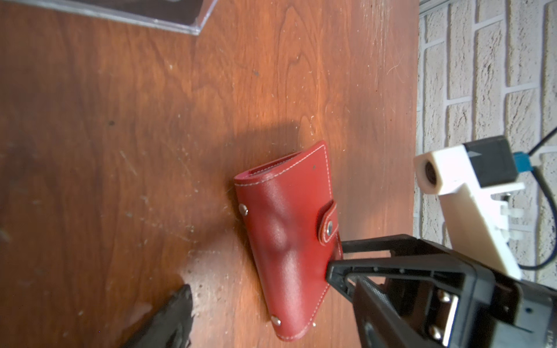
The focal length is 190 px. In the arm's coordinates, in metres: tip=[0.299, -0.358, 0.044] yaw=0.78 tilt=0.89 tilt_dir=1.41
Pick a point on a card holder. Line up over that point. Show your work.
Card holder: at (286, 241)
Spot straight below the gripper: (235, 273)
Error right in the picture ≈ 0.018 m
Error up in the picture ≈ 0.018 m
Picture right, in the arm's axes = (cos(yaw), sin(yaw)) = (cos(0.78), sin(0.78)) = (0.711, 0.703)
Picture up, in the arm's axes = (-sin(yaw), cos(yaw)) = (-0.703, 0.711)
Move = error right · picture right + error up · picture up = 0.018 · (0.711, 0.703) + 0.018 · (-0.703, 0.711) = (0.000, 0.025) m
New position = tip + move = (0.299, -0.358) + (0.000, 0.025) = (0.299, -0.333) m
Distance to move = √(0.000² + 0.025²) = 0.025 m
Already lined up (within 0.02 m)? 0.025 ≥ 0.02, so no
